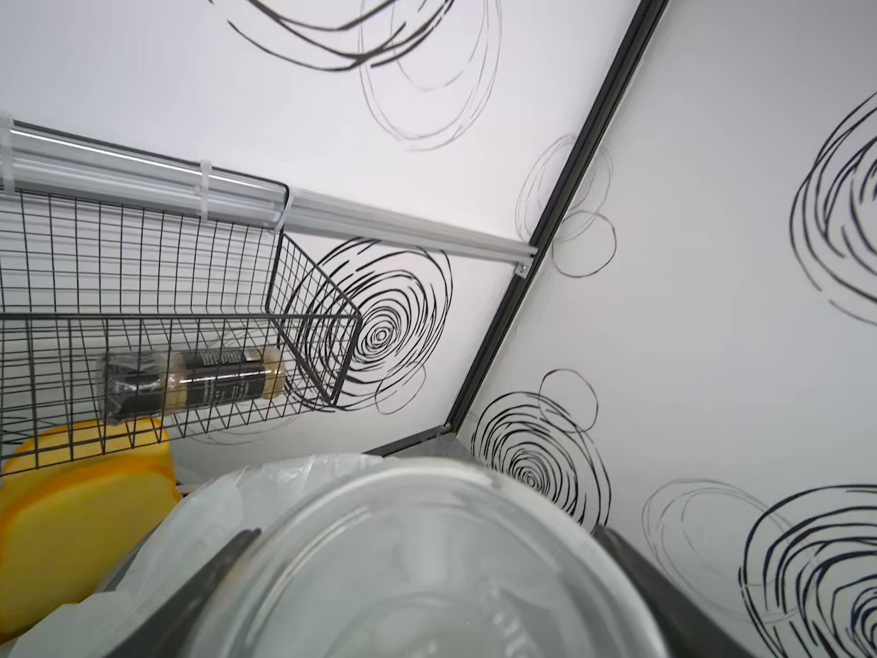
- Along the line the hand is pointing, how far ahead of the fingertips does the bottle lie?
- Only counting the approach direction, the bottle is forward of the fingertip plane by 13.2 cm.
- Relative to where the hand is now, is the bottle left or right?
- Measured against the claw, the bottle lies left.
